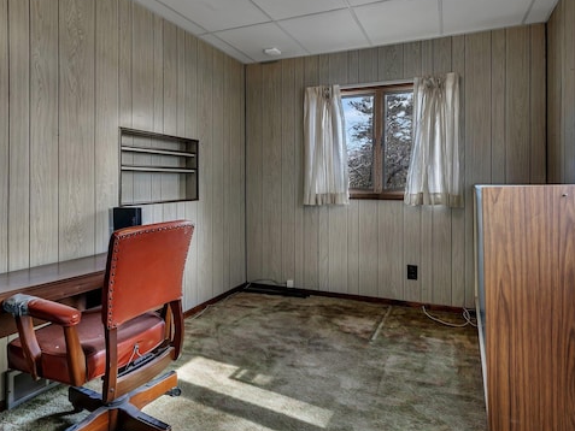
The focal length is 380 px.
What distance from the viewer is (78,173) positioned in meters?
2.49

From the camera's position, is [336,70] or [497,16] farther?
[336,70]

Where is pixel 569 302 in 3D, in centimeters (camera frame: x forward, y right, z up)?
(143, 109, -34)

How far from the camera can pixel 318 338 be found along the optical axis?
9.65ft

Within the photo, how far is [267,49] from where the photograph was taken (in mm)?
3752

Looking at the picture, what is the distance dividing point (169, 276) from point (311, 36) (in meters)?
2.62

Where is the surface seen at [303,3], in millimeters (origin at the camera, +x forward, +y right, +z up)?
(2754, 119, 1597)

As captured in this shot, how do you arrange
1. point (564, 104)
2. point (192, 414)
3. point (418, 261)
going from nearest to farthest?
point (192, 414)
point (564, 104)
point (418, 261)

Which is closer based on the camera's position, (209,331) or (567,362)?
(567,362)

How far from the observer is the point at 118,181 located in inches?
109

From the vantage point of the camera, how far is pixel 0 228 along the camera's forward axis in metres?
2.08

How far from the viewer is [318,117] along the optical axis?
3.84 metres

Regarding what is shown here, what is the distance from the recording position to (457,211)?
3426mm

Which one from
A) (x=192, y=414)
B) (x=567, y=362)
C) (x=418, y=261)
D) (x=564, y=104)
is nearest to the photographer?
(x=567, y=362)

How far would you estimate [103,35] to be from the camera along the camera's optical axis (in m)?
2.59

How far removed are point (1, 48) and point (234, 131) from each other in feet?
7.41

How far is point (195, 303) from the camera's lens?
3581 millimetres

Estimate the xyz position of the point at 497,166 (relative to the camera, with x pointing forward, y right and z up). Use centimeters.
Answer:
(327, 187, 44)

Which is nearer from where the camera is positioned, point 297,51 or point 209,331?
point 209,331

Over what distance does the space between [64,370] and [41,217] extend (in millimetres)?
1124

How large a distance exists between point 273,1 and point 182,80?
1075 millimetres

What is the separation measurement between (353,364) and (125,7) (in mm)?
3003

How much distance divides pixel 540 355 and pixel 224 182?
312 cm
